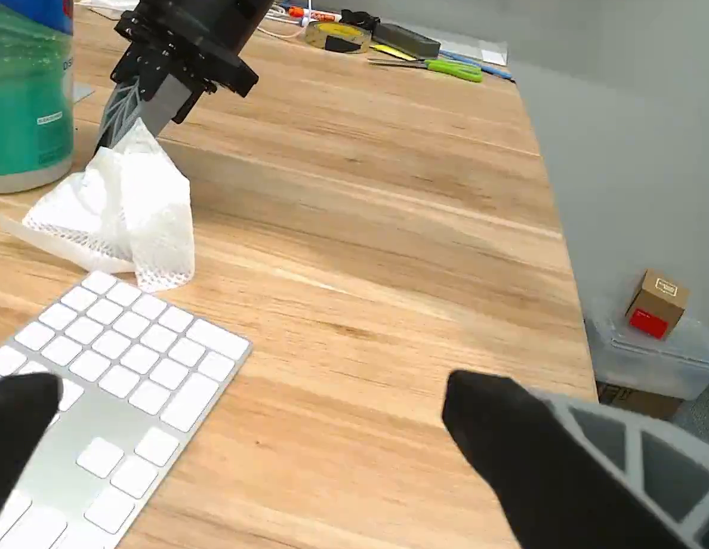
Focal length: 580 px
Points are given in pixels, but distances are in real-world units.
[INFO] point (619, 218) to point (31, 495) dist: 146.0 centimetres.
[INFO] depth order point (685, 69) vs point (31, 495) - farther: Point (685, 69).
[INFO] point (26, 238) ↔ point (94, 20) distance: 64.8 centimetres.
